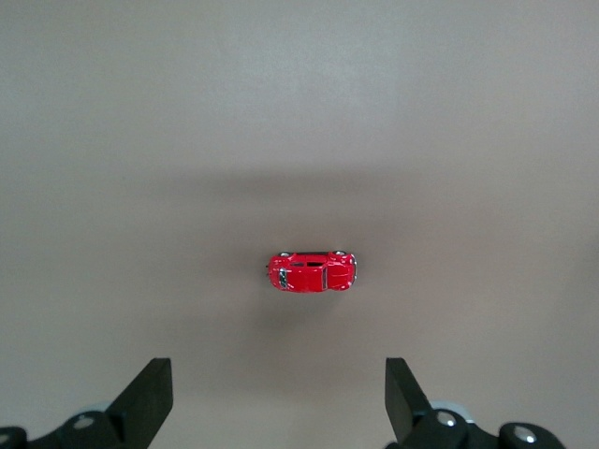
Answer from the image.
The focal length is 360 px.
### Do you have the toy in sight? Write 1 for yes and 0 for no.
1

### Of the point at (23,134) and the point at (429,422), which one is farther from the camera?
the point at (23,134)

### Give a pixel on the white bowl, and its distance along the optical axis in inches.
The camera can't see the white bowl from here.

